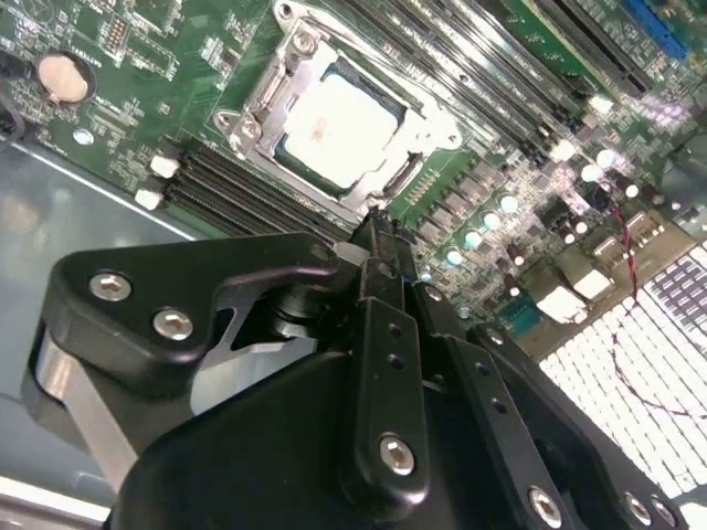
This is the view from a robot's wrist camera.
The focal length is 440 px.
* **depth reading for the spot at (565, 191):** 22.8 centimeters
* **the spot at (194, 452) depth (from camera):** 5.7 centimeters
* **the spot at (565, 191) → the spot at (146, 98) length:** 21.1 centimeters
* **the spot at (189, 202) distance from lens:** 22.6 centimeters
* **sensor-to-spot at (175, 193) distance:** 21.8 centimeters
